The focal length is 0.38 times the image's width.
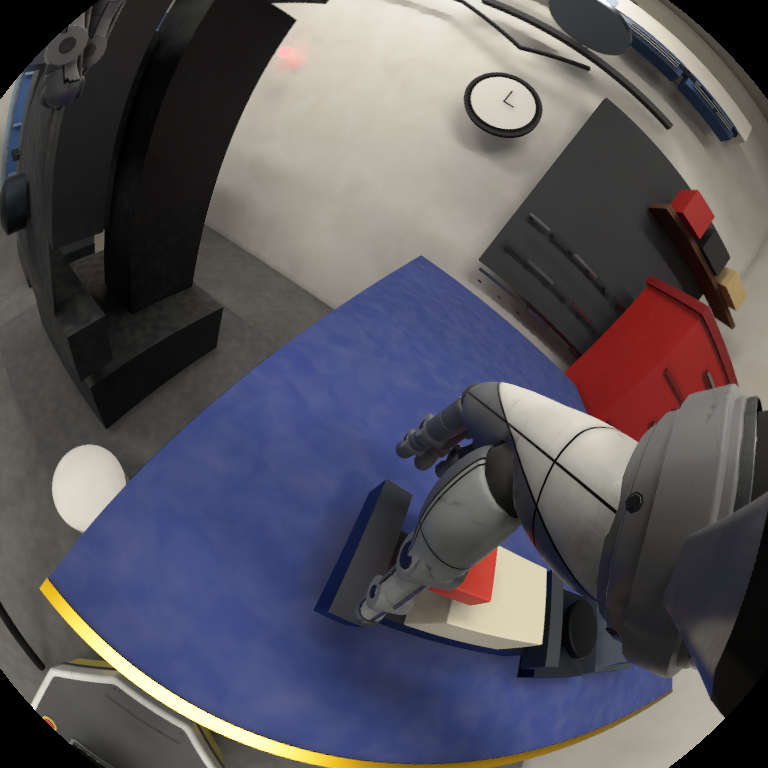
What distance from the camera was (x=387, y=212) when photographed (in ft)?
5.443

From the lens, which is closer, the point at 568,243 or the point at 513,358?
the point at 513,358

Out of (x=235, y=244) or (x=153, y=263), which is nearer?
(x=153, y=263)

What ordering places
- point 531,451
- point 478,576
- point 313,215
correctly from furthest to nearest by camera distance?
point 313,215 > point 478,576 > point 531,451

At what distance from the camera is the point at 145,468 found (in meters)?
0.198

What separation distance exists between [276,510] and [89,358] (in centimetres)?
76.8

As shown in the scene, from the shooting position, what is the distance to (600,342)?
4.088ft

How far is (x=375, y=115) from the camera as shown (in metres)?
1.289

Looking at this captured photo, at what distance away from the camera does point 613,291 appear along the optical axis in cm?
127.3

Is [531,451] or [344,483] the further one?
[344,483]

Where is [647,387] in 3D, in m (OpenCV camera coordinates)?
(1.106, 0.015, 0.852)

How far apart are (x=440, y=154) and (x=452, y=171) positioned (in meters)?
0.137

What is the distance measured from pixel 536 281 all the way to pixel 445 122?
1.144 metres

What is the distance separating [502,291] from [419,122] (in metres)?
1.243

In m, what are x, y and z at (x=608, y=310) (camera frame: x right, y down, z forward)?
(1.366, -0.447, 1.341)

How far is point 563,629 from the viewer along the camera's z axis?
23.2 cm

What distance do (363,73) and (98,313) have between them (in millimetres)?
2077

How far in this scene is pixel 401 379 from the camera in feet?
1.639

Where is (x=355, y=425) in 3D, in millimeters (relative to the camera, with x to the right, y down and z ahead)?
(-38, 55, 378)

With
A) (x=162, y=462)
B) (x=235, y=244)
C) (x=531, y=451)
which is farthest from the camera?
(x=235, y=244)

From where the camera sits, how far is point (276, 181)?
1.712 m

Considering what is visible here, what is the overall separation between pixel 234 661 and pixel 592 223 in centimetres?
197.2

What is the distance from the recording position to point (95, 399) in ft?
2.039
